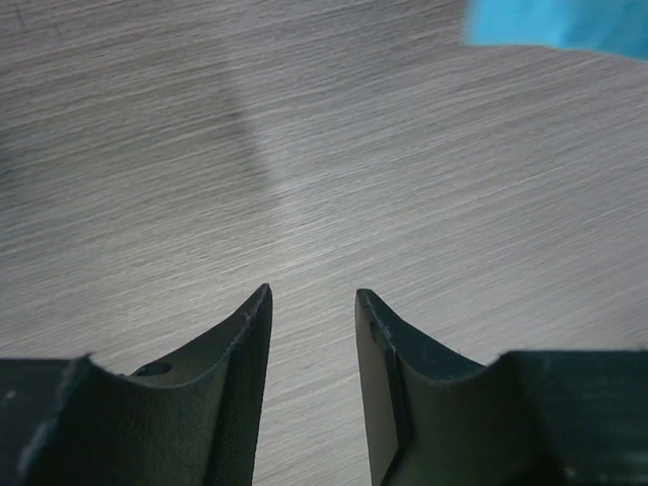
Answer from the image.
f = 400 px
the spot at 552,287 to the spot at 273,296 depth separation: 0.064 m
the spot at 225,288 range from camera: 0.250 m
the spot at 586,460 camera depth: 0.030 m
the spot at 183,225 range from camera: 0.231 m
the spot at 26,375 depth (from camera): 0.033 m
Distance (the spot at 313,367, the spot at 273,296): 0.065 m
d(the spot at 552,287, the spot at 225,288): 0.261 m
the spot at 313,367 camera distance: 0.287 m
